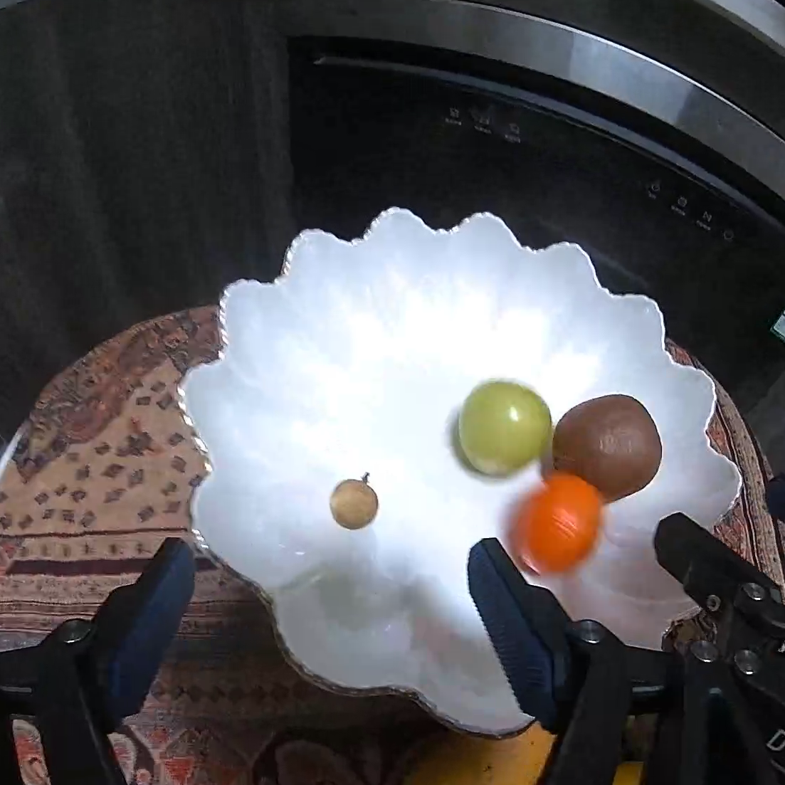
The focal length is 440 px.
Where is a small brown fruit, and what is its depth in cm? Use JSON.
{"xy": [354, 502], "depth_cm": 20.4}
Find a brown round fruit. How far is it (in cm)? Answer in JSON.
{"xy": [606, 441], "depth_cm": 18.5}
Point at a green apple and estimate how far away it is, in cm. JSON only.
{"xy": [504, 418], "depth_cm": 19.9}
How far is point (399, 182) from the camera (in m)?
0.39
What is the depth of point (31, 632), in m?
0.17
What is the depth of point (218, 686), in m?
0.17
